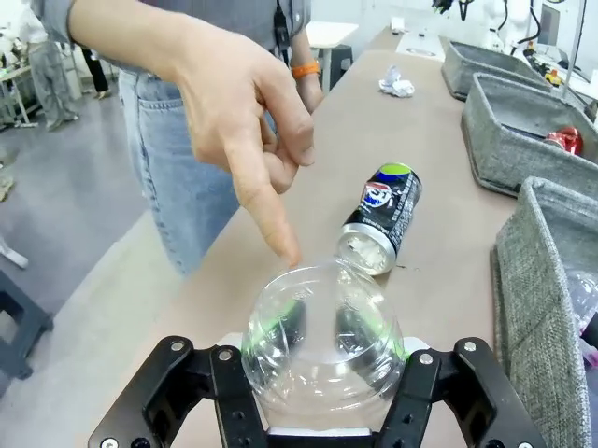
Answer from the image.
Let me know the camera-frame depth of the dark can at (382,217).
0.287 m
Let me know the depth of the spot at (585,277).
0.221 m
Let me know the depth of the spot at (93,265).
1.481 m
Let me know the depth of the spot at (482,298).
0.274 m
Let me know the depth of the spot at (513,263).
0.245 m
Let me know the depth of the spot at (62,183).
2.053 m
